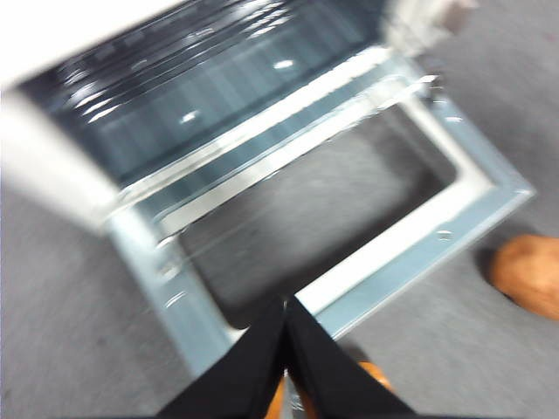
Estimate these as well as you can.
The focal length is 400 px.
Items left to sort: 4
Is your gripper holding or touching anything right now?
I can't see it clearly holding anything; only its dark tip and some orange parts show at the bottom of the view.
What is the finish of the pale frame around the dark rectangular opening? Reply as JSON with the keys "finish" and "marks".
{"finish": "smooth and slightly shiny", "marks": "small bright glints"}
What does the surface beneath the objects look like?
A dark grey, speckled surface
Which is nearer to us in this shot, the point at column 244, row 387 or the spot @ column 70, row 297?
the point at column 244, row 387
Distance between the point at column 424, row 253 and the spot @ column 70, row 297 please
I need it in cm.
28.0 centimeters
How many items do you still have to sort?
I still have 4 items left to sort.
